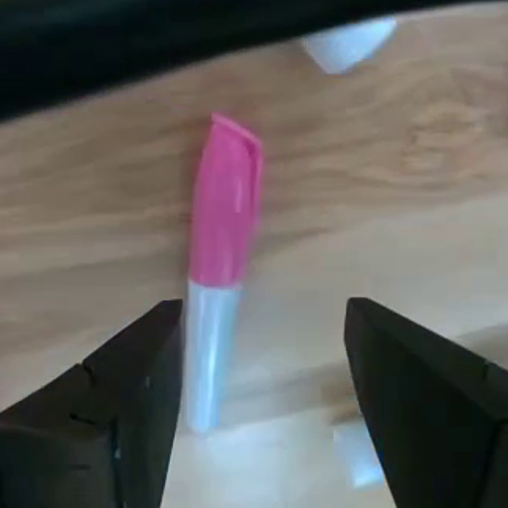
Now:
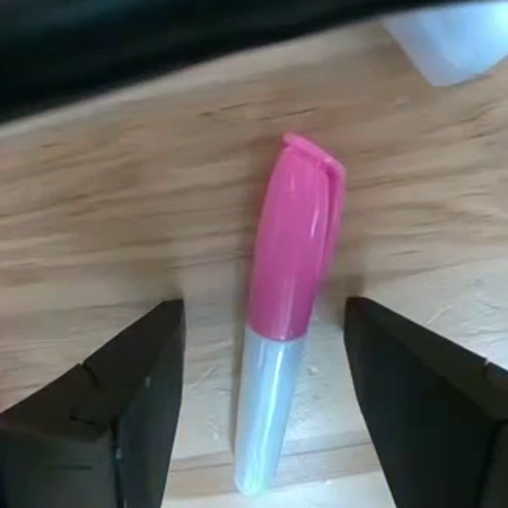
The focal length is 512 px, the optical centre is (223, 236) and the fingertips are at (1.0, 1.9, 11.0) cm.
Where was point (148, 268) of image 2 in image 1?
[101, 232]
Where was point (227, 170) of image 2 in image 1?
[165, 146]
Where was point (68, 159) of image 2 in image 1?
[31, 140]
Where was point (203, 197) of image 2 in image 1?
[146, 169]
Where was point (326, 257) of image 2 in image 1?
[253, 218]
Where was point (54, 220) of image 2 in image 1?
[19, 194]
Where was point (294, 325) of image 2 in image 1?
[229, 274]
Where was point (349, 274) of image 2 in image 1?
[274, 232]
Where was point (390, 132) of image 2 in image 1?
[297, 113]
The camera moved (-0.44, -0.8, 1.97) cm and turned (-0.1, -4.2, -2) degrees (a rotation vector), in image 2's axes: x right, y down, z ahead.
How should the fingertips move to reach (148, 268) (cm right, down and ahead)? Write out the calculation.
Match in image 1: (101, 232)
Lens distortion: small
Corrected for the turn = (101, 232) rotated by (0.1, 4.2, 2) degrees = (140, 228)
Shift in y = 228 − 268 = -40 px
Pixels from centre = 228 − 236 = -8 px
Depth = (focal length × move down − pixels from centre × move ahead) / shift = (512 × (-0.8) − (-8) × 1.97) / (-40) = (-409.6 − (-15.76)) / (-40) = -393.84 / (-40) = 9.8 cm
Right of the camera = (x − centre x) × depth / focal length = (148 − 223) × 9.8 / 512 = -1.4 cm
Down from the camera = (y − centre y) × depth / focal length = (268 − 236) × 9.8 / 512 = 0.6 cm
From the fingertips = (right, down, depth) − fingertips = (-1.4, 0.6, 9.8) − (1.0, 1.9, 11.0) = (-2.4, -1.3, -1.2) cm
Is that point where the fingertips would close? maybe
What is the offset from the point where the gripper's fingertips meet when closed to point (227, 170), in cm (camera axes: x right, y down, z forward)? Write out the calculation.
Match in image 1: (165, 146)
Lens distortion: small
Corrected for the turn = (165, 146) rotated by (0.1, 4.2, 2) degrees = (206, 144)
Shift in y = 144 − 170 = -26 px
Pixels from centre = 144 − 236 = -92 px
Depth = (focal length × move down − pixels from centre × move ahead) / shift = (512 × (-0.8) − (-92) × 1.97) / (-26) = (-409.6 − (-181.24)) / (-26) = -228.36 / (-26) = 8.8 cm
Right of the camera = (x − centre x) × depth / focal length = (227 − 223) × 8.8 / 512 = 0.1 cm
Down from the camera = (y − centre y) × depth / focal length = (170 − 236) × 8.8 / 512 = -1.1 cm
From the fingertips = (right, down, depth) − fingertips = (0.1, -1.1, 8.8) − (1.0, 1.9, 11.0) = (-0.9, -3.0, -2.2) cm
Is that point where the fingertips would close? no
